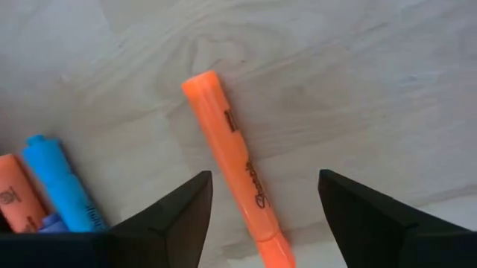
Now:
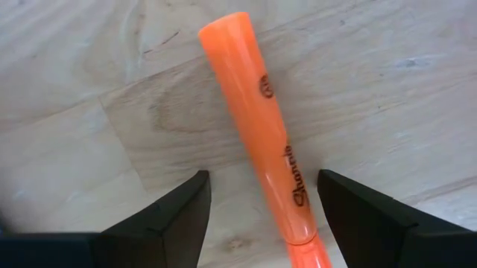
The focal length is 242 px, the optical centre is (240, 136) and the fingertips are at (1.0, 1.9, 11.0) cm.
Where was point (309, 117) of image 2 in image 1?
[321, 125]
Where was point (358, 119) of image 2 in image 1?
[364, 126]
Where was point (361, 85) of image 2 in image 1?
[366, 98]
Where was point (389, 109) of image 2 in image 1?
[394, 118]
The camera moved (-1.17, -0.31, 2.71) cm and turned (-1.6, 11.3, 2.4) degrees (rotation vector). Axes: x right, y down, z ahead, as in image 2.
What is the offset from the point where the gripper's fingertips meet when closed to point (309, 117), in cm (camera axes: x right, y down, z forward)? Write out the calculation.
Match in image 1: (321, 125)
Lens distortion: small
Corrected for the turn = (321, 125) rotated by (1.6, -11.3, -2.4) degrees = (270, 117)
Shift in x = 270 - 309 = -39 px
Pixels from centre = 270 - 240 = 30 px
Depth = (focal length * move right - pixels from centre * move ahead) / shift = (242 * (-1.17) - 30 * 2.71) / (-39) = (-283.14 - 81.3) / (-39) = -364.44 / (-39) = 9.3 cm
Right of the camera = (x - centre x) * depth / focal length = (309 - 240) * 9.3 / 242 = 2.7 cm
Down from the camera = (y - centre y) * depth / focal length = (117 - 136) * 9.3 / 242 = -0.7 cm
Offset = (right, down, depth) - fingertips = (2.7, -0.7, 9.3) - (1.0, 1.9, 11.0) = (1.7, -2.6, -1.7) cm
Between the fingers? no
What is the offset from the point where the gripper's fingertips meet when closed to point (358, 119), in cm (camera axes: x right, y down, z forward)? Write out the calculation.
Match in image 1: (364, 126)
Lens distortion: small
Corrected for the turn = (364, 126) rotated by (1.6, -11.3, -2.4) degrees = (308, 116)
Shift in x = 308 - 358 = -50 px
Pixels from centre = 308 - 240 = 68 px
Depth = (focal length * move right - pixels from centre * move ahead) / shift = (242 * (-1.17) - 68 * 2.71) / (-50) = (-283.14 - 184.28) / (-50) = -467.42 / (-50) = 9.3 cm
Right of the camera = (x - centre x) * depth / focal length = (358 - 240) * 9.3 / 242 = 4.5 cm
Down from the camera = (y - centre y) * depth / focal length = (119 - 136) * 9.3 / 242 = -0.7 cm
Offset = (right, down, depth) - fingertips = (4.5, -0.7, 9.3) - (1.0, 1.9, 11.0) = (3.5, -2.6, -1.7) cm
Between the fingers? no
